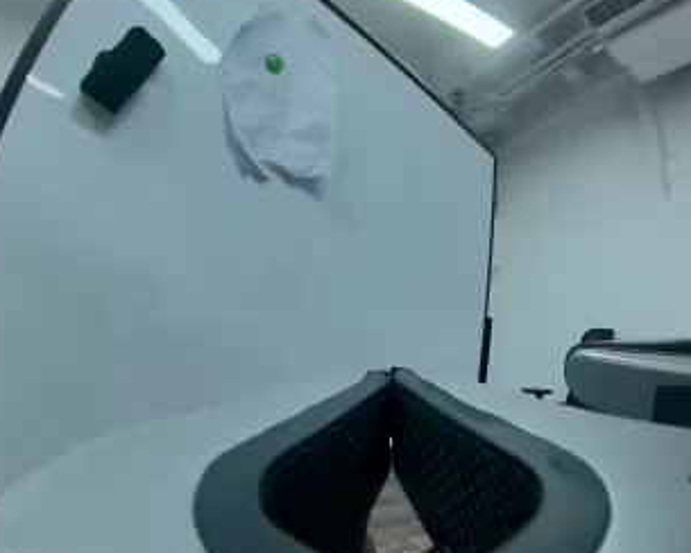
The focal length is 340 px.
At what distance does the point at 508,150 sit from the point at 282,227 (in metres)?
3.262

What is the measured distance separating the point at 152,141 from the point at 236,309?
0.264 meters

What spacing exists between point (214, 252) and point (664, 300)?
2487 millimetres

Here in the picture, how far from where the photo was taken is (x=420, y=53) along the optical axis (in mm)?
2608

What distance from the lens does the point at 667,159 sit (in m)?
1.649

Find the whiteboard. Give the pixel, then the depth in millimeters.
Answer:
(209, 282), 479 millimeters

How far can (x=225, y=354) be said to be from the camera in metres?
0.505

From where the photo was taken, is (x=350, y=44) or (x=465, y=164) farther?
(x=465, y=164)

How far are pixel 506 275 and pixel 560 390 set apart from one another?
3.602ft

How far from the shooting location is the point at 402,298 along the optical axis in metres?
0.781

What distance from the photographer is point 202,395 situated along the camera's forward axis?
1.593 feet

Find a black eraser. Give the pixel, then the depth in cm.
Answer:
(123, 73), 32.8 cm

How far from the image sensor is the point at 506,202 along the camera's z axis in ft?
9.900

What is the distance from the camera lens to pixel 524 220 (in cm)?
280.3

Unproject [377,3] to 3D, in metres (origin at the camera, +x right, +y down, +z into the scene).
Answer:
(0.220, -2.147, 2.152)

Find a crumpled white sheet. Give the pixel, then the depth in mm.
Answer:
(277,112), 513 mm

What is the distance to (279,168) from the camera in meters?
0.527

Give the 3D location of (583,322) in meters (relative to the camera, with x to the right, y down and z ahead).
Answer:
(1.709, 0.408, 2.204)

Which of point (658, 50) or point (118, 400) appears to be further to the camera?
point (658, 50)

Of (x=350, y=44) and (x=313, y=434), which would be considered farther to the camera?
(x=350, y=44)
